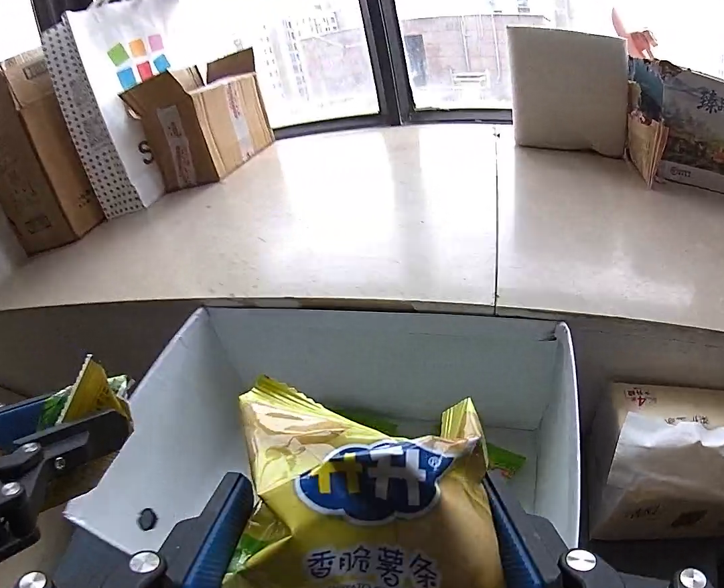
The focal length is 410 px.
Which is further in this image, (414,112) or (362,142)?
(414,112)

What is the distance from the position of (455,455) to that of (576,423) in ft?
0.421

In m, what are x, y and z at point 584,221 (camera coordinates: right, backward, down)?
(0.202, -0.337, -0.075)

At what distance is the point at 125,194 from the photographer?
0.619m

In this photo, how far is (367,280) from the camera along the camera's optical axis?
1.007ft

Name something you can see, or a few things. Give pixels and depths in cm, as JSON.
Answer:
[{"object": "soft paper-wrapped tissue pack", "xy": [682, 467], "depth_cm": 17.3}, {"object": "dotted paper bag", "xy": [112, 112], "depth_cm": 54.6}, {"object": "polished pale stone sill", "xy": [400, 226], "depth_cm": 37.1}, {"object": "puffy yellow potato-stick bag", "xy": [374, 554], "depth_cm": 7.9}, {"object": "white block", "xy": [564, 88], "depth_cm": 45.7}]

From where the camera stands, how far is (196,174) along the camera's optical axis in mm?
636

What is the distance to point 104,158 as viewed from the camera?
1.913ft

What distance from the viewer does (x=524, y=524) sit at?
0.078 meters

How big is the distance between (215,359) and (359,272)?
15.2cm

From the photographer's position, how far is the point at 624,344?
0.238 m

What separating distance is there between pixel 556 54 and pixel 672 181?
0.218 meters

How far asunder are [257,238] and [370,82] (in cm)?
49.7

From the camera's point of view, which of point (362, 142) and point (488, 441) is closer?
point (488, 441)

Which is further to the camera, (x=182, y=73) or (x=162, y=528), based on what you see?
(x=182, y=73)

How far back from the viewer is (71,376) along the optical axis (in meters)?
0.517

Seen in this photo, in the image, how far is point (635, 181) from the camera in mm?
412

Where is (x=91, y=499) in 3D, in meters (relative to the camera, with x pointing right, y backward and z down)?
(-0.181, -0.203, 0.126)
